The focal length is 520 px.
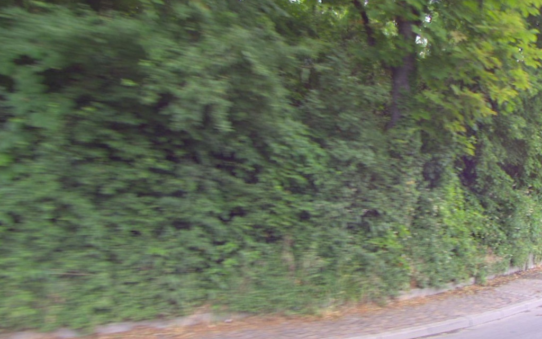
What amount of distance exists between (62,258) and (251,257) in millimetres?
2400

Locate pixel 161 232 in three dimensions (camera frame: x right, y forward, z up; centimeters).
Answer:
(-131, 621, -73)

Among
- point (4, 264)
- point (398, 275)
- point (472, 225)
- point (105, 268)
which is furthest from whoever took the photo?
point (472, 225)

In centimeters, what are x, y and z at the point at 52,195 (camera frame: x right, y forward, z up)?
(-236, 565, -28)

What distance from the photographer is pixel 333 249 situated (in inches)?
295

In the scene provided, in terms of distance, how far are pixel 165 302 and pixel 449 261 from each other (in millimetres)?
5613

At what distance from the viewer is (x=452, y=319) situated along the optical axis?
7.26 metres

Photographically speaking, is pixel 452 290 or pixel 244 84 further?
pixel 452 290

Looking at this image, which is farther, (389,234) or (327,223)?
(389,234)

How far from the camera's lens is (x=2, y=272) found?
5.00 meters

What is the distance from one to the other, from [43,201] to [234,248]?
2.39 meters

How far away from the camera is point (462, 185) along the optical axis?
11.6m

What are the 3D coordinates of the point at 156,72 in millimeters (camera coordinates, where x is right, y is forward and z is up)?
(-1064, 4974, 861)

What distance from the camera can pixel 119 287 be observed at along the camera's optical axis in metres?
5.74

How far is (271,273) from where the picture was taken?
697 centimetres

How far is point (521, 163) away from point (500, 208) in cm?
121

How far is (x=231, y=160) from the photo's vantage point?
6.95 m

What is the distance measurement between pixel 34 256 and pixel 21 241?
19 cm

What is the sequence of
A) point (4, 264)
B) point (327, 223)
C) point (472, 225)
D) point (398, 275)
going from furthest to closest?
1. point (472, 225)
2. point (398, 275)
3. point (327, 223)
4. point (4, 264)

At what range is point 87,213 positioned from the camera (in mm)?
5641

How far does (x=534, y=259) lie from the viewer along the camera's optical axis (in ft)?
45.7

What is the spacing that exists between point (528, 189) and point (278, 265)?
936 cm

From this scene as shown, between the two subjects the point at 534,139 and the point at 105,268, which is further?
the point at 534,139
